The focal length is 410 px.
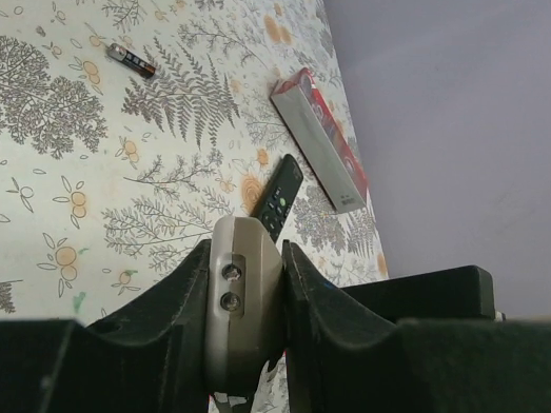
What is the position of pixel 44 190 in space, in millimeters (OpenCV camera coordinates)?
(-132, -9, 228)

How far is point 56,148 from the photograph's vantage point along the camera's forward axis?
0.240 m

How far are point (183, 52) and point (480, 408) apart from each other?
15.22 inches

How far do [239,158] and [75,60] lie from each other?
0.591 feet

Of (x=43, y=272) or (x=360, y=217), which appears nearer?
(x=43, y=272)

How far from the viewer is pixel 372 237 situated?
27.27 inches

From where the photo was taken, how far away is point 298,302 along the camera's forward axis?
91 mm

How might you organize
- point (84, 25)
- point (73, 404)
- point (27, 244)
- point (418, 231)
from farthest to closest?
point (418, 231) > point (84, 25) > point (27, 244) > point (73, 404)

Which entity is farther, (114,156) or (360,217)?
(360,217)

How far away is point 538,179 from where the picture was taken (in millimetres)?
651

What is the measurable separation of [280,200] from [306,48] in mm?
318

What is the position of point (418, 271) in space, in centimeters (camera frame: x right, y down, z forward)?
(25.1, 11.3, 73.9)

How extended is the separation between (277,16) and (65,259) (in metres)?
0.470

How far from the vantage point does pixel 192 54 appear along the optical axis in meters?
0.381

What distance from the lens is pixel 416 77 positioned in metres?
0.741

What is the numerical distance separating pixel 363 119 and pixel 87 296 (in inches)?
25.76

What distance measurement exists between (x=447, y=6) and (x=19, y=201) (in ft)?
2.439

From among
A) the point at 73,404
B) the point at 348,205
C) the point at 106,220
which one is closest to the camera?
the point at 73,404

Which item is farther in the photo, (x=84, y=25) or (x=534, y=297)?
(x=534, y=297)

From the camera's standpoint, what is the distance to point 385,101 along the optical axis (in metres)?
0.768

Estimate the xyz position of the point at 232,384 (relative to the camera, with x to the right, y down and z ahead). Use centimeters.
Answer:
(-1.1, 4.3, 10.1)

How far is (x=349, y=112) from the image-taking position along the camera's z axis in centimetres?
80.1

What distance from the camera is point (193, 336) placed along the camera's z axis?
8.9 centimetres
